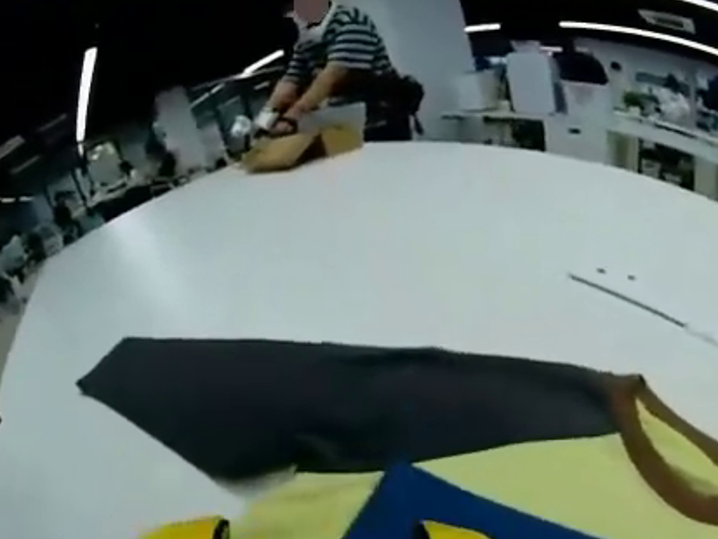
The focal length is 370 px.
For the spot at pixel (x=319, y=306) and the spot at pixel (x=298, y=498), how much farther from the camera is the first? Use a full sentence. -> Subtracting the depth of the spot at pixel (x=298, y=498) from that of the spot at pixel (x=319, y=306) gives 6.8 in.
How far is it from the spot at pixel (x=539, y=505) over to the spot at pixel (x=298, y=498)? Use a full sentence. -> As the crow flies, the spot at pixel (x=539, y=505) to the spot at pixel (x=298, y=498) is 4.7 in.
Is the spot at pixel (x=150, y=117) more distant from the camera than 300 in? -> No.
How far away does the spot at pixel (x=310, y=299) sit from the point where this was shot? Use a full sentence. -> The spot at pixel (x=310, y=299) lies at roughly 13.5 in from the camera.
Is the spot at pixel (x=539, y=505) or is the spot at pixel (x=254, y=214) the farther one from the camera? Use a full sentence. -> Between the spot at pixel (x=539, y=505) and the spot at pixel (x=254, y=214), the one lying at greater depth is the spot at pixel (x=254, y=214).
What distance separates the spot at pixel (x=612, y=465) from the camera? Use a full sentence. -> Seen from the camera, the spot at pixel (x=612, y=465) lies at a depth of 5.4 in.
